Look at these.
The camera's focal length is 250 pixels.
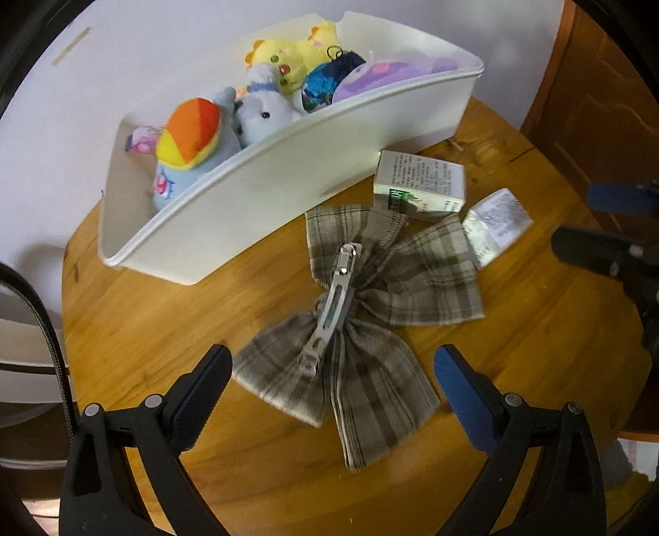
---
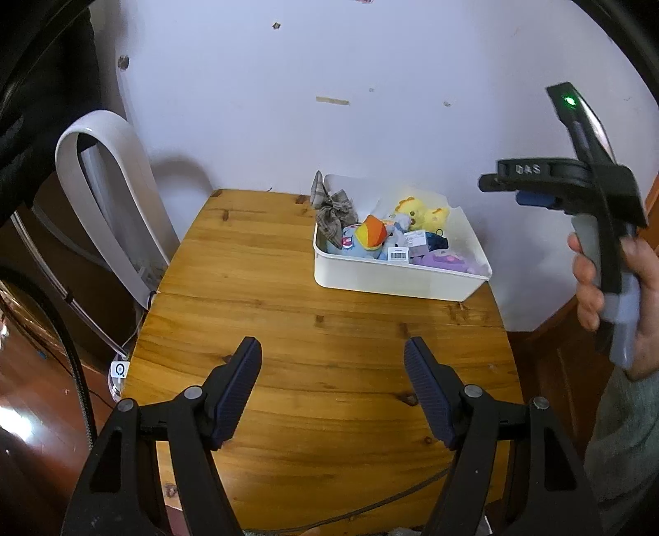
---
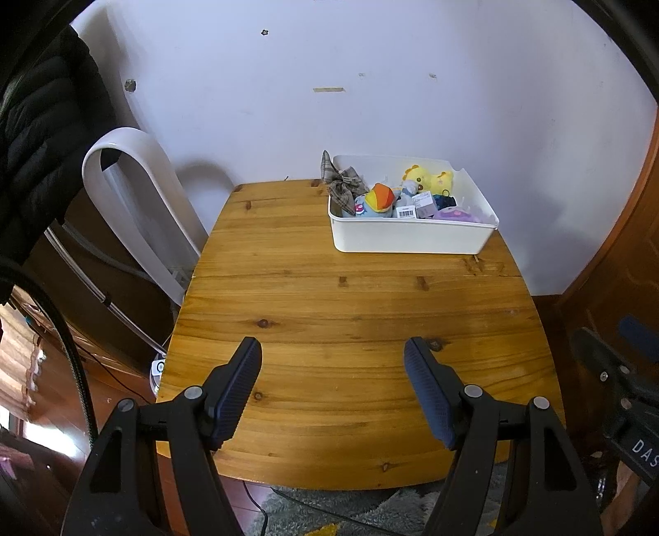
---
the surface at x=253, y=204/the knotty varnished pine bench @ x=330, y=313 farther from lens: surface at x=253, y=204
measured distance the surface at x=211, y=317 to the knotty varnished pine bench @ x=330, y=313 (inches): 7.0
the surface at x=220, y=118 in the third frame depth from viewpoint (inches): 16.3
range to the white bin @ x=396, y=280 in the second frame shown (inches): 16.0
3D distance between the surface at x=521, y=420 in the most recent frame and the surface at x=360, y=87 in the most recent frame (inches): 24.0
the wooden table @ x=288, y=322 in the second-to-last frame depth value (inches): 14.2
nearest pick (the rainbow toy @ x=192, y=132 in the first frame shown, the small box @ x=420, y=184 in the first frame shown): rainbow toy
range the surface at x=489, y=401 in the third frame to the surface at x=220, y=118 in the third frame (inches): 22.8
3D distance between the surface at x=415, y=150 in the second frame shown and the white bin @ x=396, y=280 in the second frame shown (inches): 12.3
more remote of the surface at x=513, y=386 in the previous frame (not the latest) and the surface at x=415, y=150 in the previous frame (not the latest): surface at x=415, y=150 in the previous frame (not the latest)
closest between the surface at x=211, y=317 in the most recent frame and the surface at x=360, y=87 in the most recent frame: surface at x=211, y=317 in the most recent frame
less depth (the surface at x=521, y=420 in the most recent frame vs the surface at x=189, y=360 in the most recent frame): surface at x=521, y=420 in the most recent frame
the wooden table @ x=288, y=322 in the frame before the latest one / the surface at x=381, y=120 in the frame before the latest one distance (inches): 16.8
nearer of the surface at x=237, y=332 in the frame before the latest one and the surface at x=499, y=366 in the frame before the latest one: surface at x=237, y=332 in the frame before the latest one
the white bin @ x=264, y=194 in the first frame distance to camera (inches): 5.8
